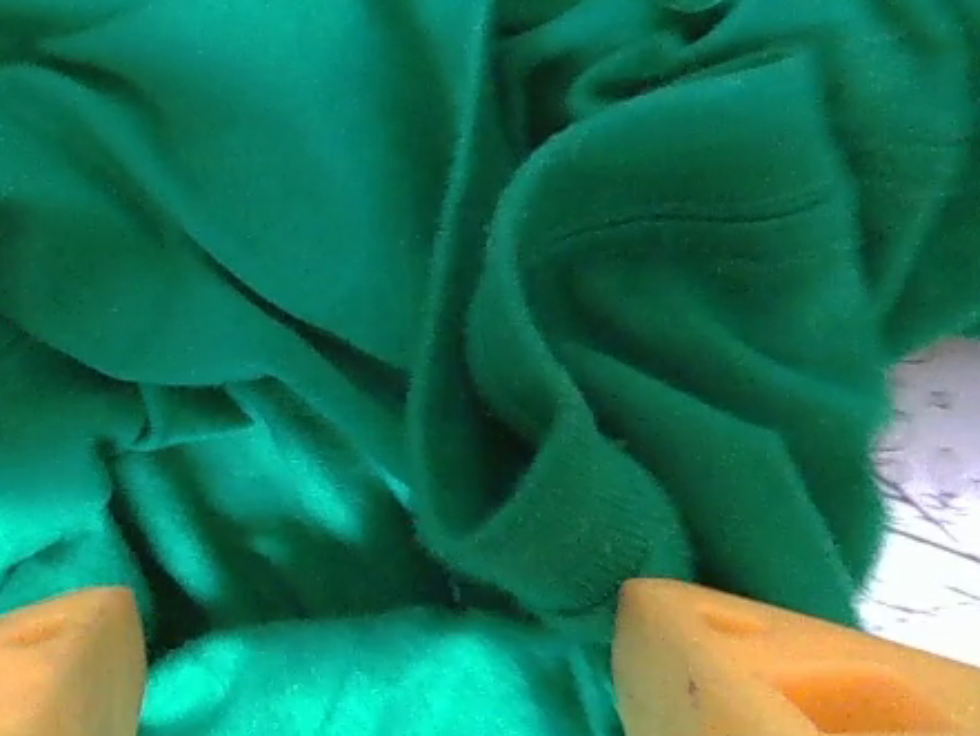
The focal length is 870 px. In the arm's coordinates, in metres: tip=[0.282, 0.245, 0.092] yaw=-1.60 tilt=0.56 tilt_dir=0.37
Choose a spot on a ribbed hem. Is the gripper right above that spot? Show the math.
Ribbed hem: at (583, 528)
Spot straight below the gripper: (435, 548)
Gap right in the image ≈ 0.021 m
Gap up in the image ≈ 0.008 m
Image right, in the arm's axes = (cos(yaw), sin(yaw)) = (cos(-1.60), sin(-1.60)) = (-0.029, -1.000)
Image up, in the arm's axes = (-sin(yaw), cos(yaw)) = (1.000, -0.029)
Move = gap right × image right + gap up × image up = 0.021 × (-0.029, -1.000) + 0.008 × (1.000, -0.029) = (0.007, -0.021) m
Goal = tip + move = (0.282, 0.245) + (0.007, -0.021) = (0.289, 0.224) m
Length of the move = √(0.007² + (-0.021)²) = 0.022 m
Lined up (within 0.02 m)? 0.022 ≥ 0.02, so no
